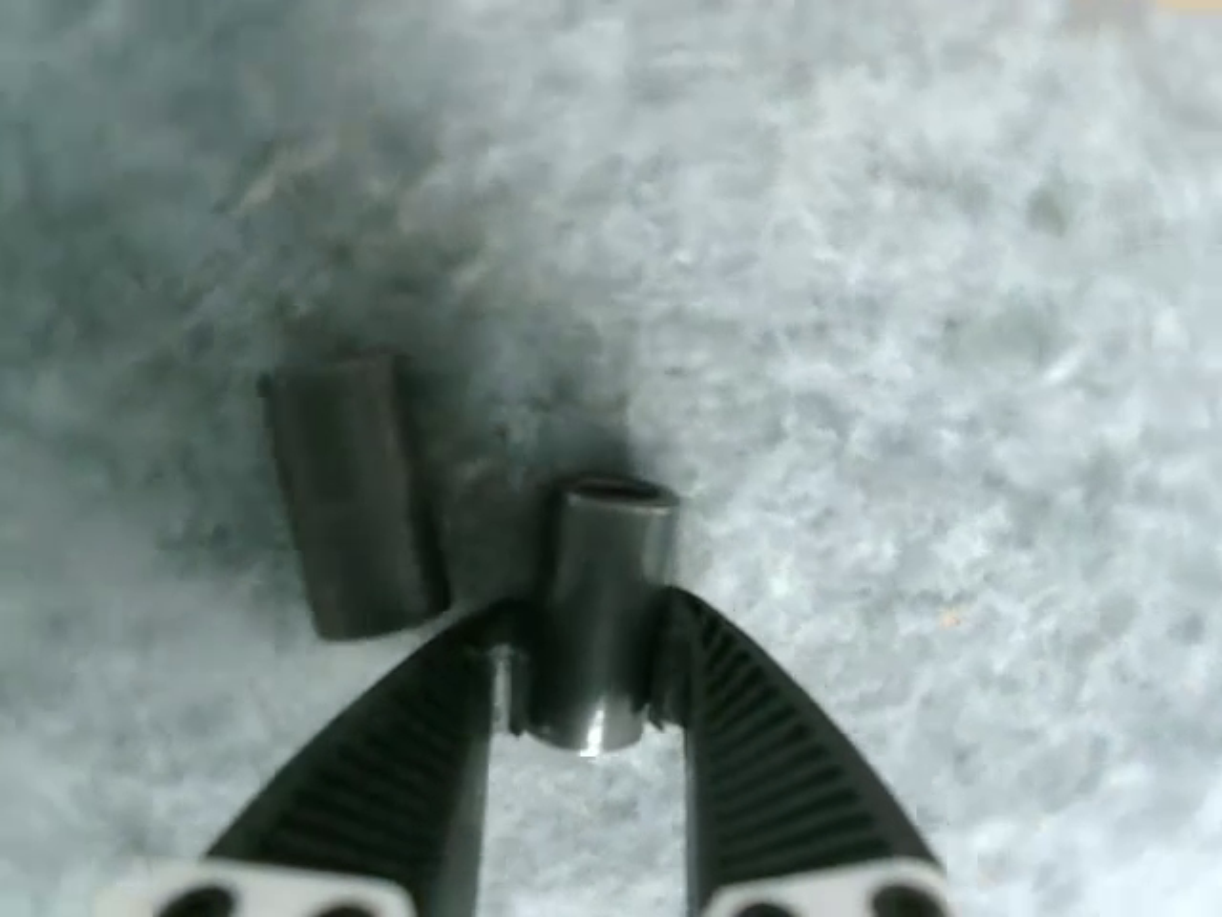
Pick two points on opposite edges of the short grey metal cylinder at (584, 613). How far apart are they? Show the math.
True size ≈ 1.6 cm
Opposite edges: (537, 605), (659, 626)
Apparent size = √((659 - 537)² + (626 - 605)²) = 124 px
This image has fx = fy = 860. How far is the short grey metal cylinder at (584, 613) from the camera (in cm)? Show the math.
Distance from the camera = focal length × true size / apparent size = 860 × 1.6 / 124 = 11.1 cm
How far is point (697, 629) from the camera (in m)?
0.110
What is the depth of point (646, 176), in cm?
11.7
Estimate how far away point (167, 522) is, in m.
0.117
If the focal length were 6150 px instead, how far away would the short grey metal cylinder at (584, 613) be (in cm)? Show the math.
Distance from the camera = focal length × true size / apparent size = 6150 × 1.6 / 124 = 79.4 cm
